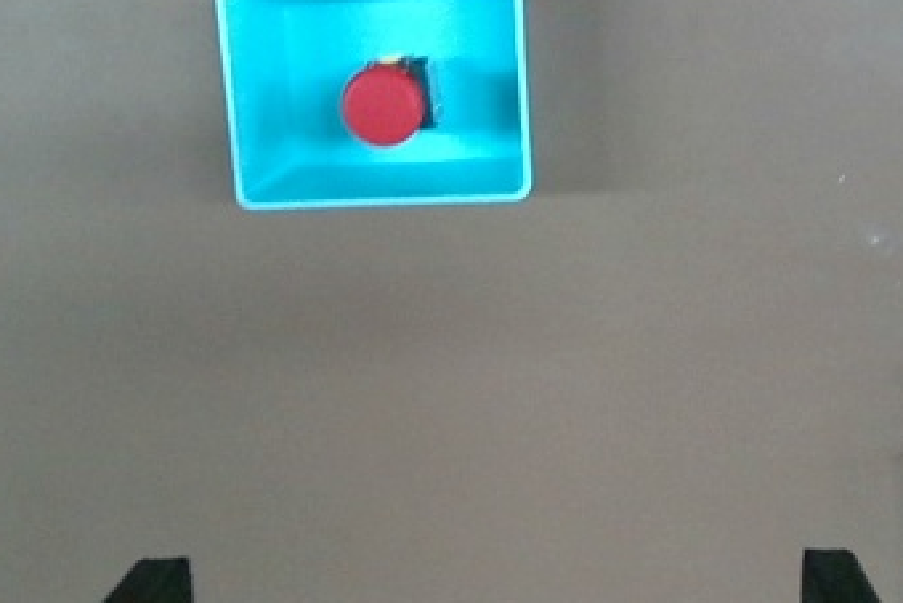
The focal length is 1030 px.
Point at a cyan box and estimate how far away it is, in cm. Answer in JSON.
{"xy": [258, 168], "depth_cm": 51.4}
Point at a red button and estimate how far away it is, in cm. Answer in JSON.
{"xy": [381, 104], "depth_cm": 48.1}
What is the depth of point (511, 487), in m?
0.599
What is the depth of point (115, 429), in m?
0.599
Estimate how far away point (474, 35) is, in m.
0.552
